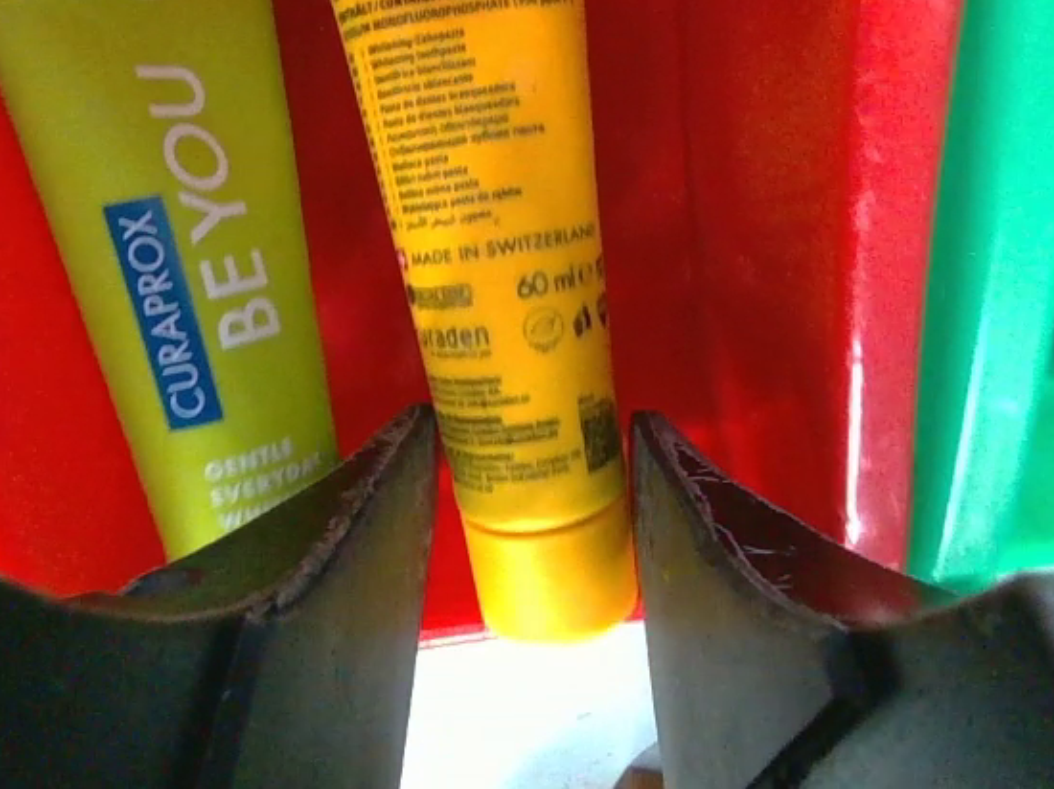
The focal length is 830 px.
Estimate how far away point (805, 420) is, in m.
0.107
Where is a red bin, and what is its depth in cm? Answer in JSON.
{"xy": [756, 157], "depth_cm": 11.1}
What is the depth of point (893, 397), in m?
0.093
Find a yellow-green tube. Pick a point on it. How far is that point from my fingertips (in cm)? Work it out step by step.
Where the fingertips would meet: at (527, 436), depth ≈ 14.9 cm
Yellow-green tube: at (169, 194), depth ≈ 11.2 cm
Forward = object depth - fingertip depth = 11.2 - 14.9 = -3.7 cm
Right of the fingertips ≈ -4.9 cm
Down from the fingertips ≈ -3.8 cm
Straight-line distance = √(forward² + right² + down²) = √((-3.7)² + (-4.9)² + (-3.8)²) = 7.2 cm
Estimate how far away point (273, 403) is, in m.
0.120
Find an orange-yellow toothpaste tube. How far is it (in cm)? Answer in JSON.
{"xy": [504, 253], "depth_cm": 12.2}
